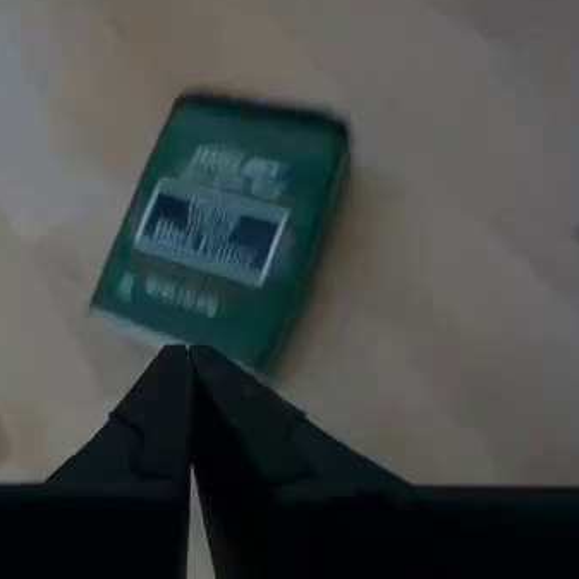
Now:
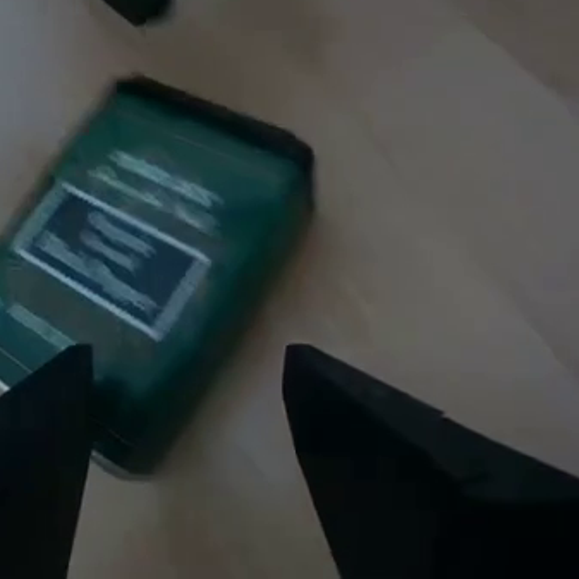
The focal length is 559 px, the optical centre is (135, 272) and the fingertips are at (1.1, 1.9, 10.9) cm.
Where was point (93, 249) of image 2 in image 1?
[195, 227]
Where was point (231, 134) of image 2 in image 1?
[277, 120]
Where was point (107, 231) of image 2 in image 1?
[202, 210]
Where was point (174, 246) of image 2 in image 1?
[256, 212]
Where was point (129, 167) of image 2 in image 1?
[208, 158]
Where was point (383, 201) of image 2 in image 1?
[397, 155]
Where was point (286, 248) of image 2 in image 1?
[331, 201]
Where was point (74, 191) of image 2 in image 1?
[172, 184]
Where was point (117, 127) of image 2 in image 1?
[191, 129]
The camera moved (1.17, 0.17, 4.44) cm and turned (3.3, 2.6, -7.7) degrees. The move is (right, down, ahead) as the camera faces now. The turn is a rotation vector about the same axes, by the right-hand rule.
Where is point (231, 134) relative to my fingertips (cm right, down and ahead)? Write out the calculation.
Match in image 1: (277, 120)
Lens distortion: small
Corrected for the turn = (277, 120) rotated by (-3.3, -2.6, 7.7) degrees = (265, 174)
Parallax in y = 174 - 134 = 40 px
Pixels from centre = 174 - 272 = -98 px
Depth = (focal length · move down - pixels from centre · move ahead) / parallax = (559 · 0.17 - (-98) · 4.44) / 40 = (95.03 - (-435.12)) / 40 = 530.15 / 40 = 13.3 cm
Right of the camera = (x - centre x) · depth / focal length = (231 - 135) · 13.3 / 559 = 2.3 cm
Down from the camera = (y - centre y) · depth / focal length = (134 - 272) · 13.3 / 559 = -3.3 cm
From the fingertips = (right, down, depth) - fingertips = (2.3, -3.3, 13.3) - (1.1, 1.9, 10.9) = (1.2, -5.2, 2.4) cm
Between the fingers? no
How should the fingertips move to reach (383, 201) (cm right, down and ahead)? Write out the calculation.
Match in image 1: (397, 155)
Lens distortion: small
Corrected for the turn = (397, 155) rotated by (-3.3, -2.6, 7.7) degrees = (375, 223)
Parallax in y = 223 - 201 = 22 px
Pixels from centre = 223 - 272 = -49 px
Depth = (focal length · move down - pixels from centre · move ahead) / parallax = (559 · 0.17 - (-49) · 4.44) / 22 = (95.03 - (-217.56)) / 22 = 312.59 / 22 = 14.2 cm
Right of the camera = (x - centre x) · depth / focal length = (383 - 135) · 14.2 / 559 = 6.3 cm
Down from the camera = (y - centre y) · depth / focal length = (201 - 272) · 14.2 / 559 = -1.8 cm
From the fingertips = (right, down, depth) - fingertips = (6.3, -1.8, 14.2) - (1.1, 1.9, 10.9) = (5.2, -3.7, 3.3) cm
Between the fingers? no
